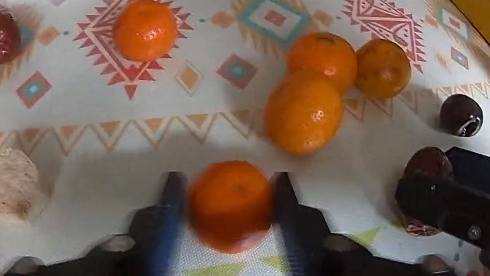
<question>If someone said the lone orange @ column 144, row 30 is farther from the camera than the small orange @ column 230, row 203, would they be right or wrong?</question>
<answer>right</answer>
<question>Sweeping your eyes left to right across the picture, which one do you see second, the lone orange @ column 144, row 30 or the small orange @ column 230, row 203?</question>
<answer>the small orange</answer>
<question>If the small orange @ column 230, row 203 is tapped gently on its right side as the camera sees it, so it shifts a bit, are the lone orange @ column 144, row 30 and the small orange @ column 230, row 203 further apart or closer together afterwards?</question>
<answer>closer together</answer>
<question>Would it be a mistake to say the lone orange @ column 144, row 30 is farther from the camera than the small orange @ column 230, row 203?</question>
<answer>no</answer>
